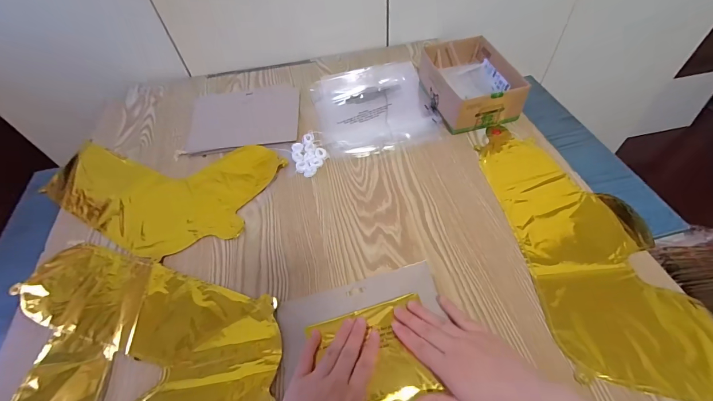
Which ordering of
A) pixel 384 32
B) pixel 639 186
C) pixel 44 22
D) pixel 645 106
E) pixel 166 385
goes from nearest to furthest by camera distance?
pixel 166 385, pixel 639 186, pixel 384 32, pixel 44 22, pixel 645 106

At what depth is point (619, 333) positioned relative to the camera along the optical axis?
1.167 feet

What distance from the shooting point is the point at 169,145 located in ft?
1.97

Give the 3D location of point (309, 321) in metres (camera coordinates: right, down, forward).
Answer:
(-0.056, 0.142, 0.379)

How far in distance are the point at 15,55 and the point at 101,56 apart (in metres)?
0.26

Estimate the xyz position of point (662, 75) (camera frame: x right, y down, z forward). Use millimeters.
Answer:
(1066, -436, 1120)

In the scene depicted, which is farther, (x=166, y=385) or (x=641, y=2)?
(x=641, y=2)

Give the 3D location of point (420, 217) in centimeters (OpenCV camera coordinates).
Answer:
(9.3, 2.5, 46.3)

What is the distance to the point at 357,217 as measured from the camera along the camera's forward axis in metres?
0.47

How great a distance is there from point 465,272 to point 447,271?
0.073 ft

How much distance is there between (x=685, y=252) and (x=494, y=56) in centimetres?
54.4

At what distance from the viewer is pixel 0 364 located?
382mm

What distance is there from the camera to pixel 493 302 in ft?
1.26

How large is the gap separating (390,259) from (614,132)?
1.41 metres

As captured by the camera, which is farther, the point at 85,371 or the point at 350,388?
the point at 85,371

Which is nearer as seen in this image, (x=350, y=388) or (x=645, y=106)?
(x=350, y=388)

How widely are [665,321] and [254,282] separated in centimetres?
48.3

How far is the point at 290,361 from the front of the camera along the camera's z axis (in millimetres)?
353

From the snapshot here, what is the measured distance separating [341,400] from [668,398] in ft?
1.04

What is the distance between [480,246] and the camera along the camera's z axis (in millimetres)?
429

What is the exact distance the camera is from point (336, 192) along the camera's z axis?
0.50m

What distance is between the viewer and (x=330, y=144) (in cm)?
56.4

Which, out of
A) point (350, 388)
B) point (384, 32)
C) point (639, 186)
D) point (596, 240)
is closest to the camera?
point (350, 388)
